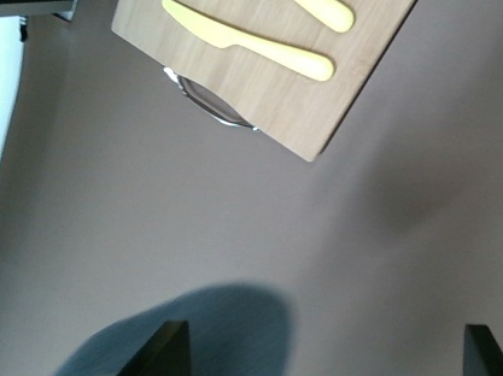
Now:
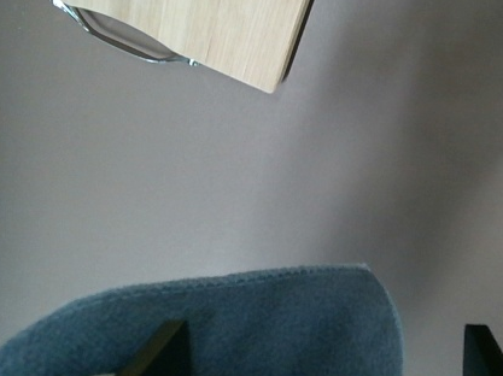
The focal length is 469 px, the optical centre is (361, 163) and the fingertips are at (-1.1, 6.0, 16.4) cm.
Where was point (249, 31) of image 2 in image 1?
[303, 116]
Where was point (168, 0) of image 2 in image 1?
[250, 84]
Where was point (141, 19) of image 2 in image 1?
[227, 93]
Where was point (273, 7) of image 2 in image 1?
[324, 103]
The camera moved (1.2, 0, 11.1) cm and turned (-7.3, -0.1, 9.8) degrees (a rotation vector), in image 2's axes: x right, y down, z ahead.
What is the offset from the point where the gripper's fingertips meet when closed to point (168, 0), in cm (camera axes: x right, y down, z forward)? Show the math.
Match in image 1: (250, 84)
Lens distortion: small
Without the rotation = (250, 84) rotated by (7.3, 0.1, -9.8) degrees = (230, 42)
Disparity in x = 230 - 168 = 62 px
Pixels from centre = 230 - 361 = -131 px
Depth = (focal length · move right - pixels from centre · move ahead) / disparity = (469 · 1.2 - (-131) · 11.1) / 62 = (562.8 - (-1454.1)) / 62 = 2016.9 / 62 = 32.5 cm
Right of the camera ≈ -13.5 cm
Down from the camera ≈ -11.4 cm
Offset = (right, down, depth) - fingertips = (-13.5, -11.4, 32.5) - (-1.1, 6.0, 16.4) = (-12.4, -17.4, 16.1) cm
Between the fingers? no
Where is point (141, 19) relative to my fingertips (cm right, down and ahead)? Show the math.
Match in image 1: (227, 93)
Lens distortion: small
Without the rotation = (227, 93) rotated by (7.3, 0.1, -9.8) degrees = (209, 55)
Disparity in x = 209 - 141 = 68 px
Pixels from centre = 209 - 361 = -152 px
Depth = (focal length · move right - pixels from centre · move ahead) / disparity = (469 · 1.2 - (-152) · 11.1) / 68 = (562.8 - (-1687.2)) / 68 = 2250 / 68 = 33.1 cm
Right of the camera ≈ -15.7 cm
Down from the camera ≈ -10.3 cm
Offset = (right, down, depth) - fingertips = (-15.7, -10.3, 33.1) - (-1.1, 6.0, 16.4) = (-14.6, -16.3, 16.7) cm
Between the fingers? no
